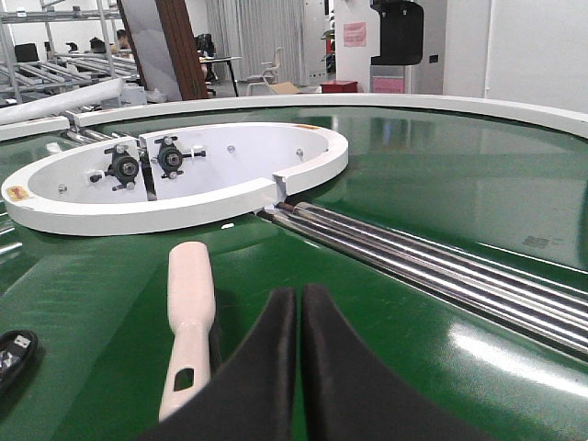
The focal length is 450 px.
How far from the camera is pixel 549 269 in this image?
47.5 centimetres

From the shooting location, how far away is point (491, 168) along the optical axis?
80.5 centimetres

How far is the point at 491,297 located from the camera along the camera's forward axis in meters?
0.436

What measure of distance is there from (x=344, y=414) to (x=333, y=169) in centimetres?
72.9

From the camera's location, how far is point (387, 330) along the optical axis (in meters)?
0.400

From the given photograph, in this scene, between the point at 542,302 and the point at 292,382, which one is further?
the point at 542,302

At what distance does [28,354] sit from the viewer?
0.386m

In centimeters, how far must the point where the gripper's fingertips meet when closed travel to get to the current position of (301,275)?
38.3

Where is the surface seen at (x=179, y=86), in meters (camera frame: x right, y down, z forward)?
(-0.515, -0.533, 2.033)

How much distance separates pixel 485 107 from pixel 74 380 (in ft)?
3.877

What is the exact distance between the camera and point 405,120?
125.5 cm

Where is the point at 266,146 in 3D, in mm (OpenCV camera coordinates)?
(-70, -149, 1130)

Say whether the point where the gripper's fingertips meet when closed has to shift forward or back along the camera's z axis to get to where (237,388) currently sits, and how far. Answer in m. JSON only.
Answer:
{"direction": "back", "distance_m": 0.048}

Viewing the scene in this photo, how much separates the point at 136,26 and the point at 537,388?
88.88 inches

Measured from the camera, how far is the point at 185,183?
1.157 m

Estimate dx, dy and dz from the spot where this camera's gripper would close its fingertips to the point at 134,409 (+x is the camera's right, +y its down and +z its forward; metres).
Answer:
(-0.118, 0.119, 0.216)

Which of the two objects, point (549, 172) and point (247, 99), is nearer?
point (549, 172)

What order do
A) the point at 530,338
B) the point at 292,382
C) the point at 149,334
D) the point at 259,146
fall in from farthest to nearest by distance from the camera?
the point at 259,146 → the point at 149,334 → the point at 530,338 → the point at 292,382

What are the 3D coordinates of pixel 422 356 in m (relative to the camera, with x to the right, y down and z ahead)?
(0.101, 0.120, 0.366)

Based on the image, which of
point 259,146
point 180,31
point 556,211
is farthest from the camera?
point 180,31

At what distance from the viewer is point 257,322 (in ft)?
0.309

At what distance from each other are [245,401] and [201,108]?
65.91 inches

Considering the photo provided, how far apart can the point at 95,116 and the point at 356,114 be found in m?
0.852

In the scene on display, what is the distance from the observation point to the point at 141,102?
6.586ft

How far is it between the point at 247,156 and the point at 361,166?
373 mm

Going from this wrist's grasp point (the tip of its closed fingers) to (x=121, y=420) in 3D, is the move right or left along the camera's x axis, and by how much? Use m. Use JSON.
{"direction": "left", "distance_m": 0.124}

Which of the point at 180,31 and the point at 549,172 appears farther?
the point at 180,31
